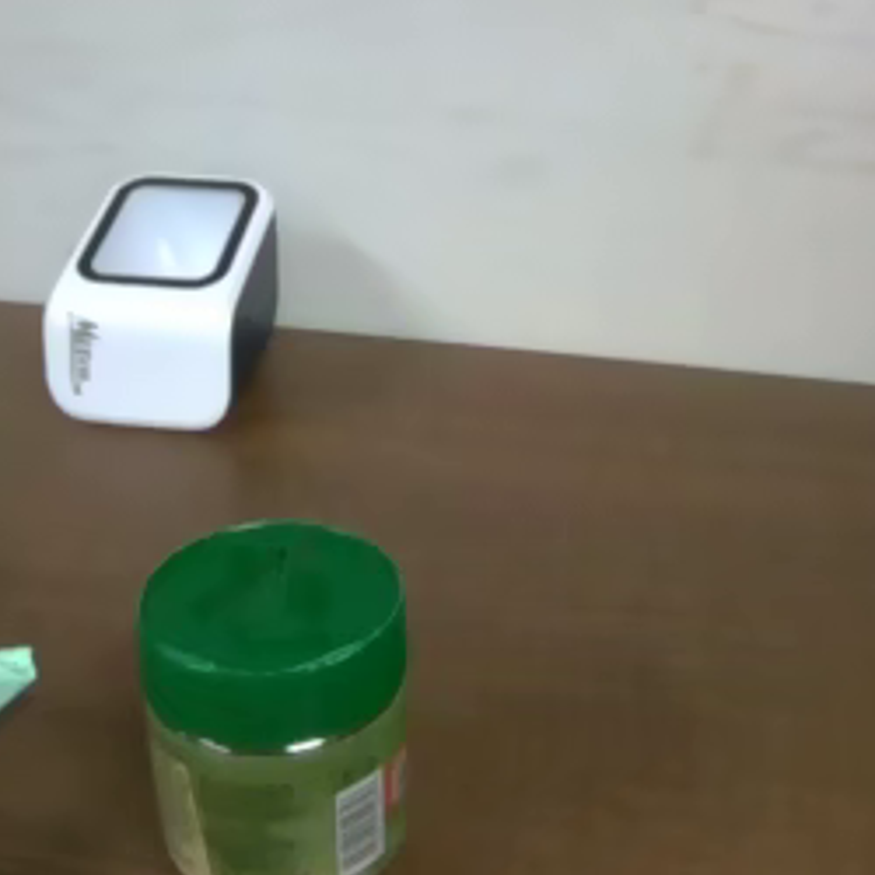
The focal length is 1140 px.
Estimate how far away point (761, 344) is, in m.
0.610
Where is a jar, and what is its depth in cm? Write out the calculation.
Pixel: (271, 621)
Opposite edges: (148, 717), (400, 717)
Span in the image = 400 - 148 = 252 px
Actual span ≈ 6.1 cm
Distance from the camera = focal length * actual span / span in the image = 1140 * 6.1 / 252 = 27.6 cm
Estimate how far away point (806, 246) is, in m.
0.581
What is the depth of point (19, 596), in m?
0.422
